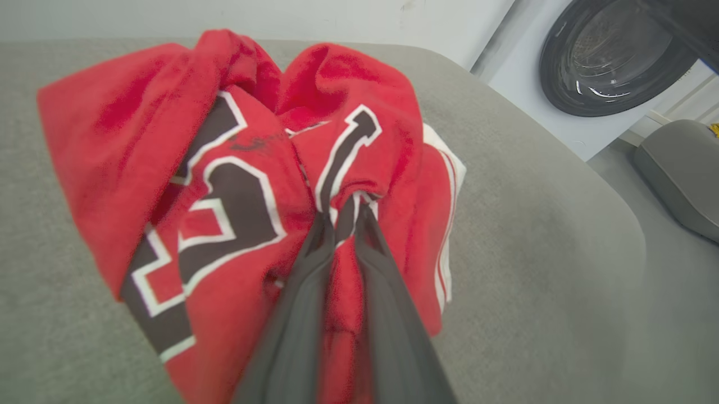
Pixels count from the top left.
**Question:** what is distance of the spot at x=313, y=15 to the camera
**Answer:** 53.2 cm.

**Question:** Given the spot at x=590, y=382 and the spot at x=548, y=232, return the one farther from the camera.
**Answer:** The spot at x=548, y=232.

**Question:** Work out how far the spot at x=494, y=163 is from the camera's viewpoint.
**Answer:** 30.3 cm.

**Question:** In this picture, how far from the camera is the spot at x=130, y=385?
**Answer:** 10.0 cm.

